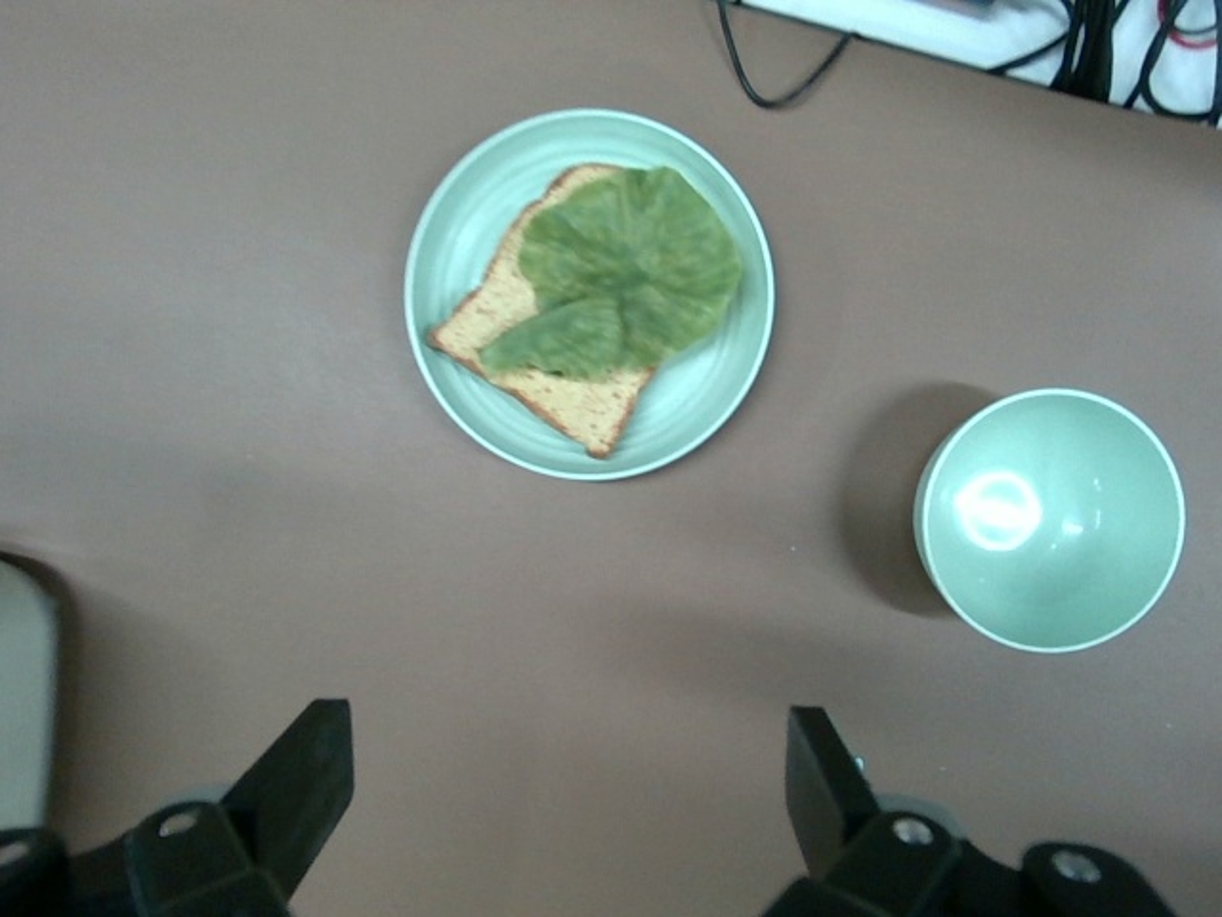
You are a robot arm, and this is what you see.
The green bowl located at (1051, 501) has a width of 0.131 m.
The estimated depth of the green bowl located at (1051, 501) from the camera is 0.411 m.
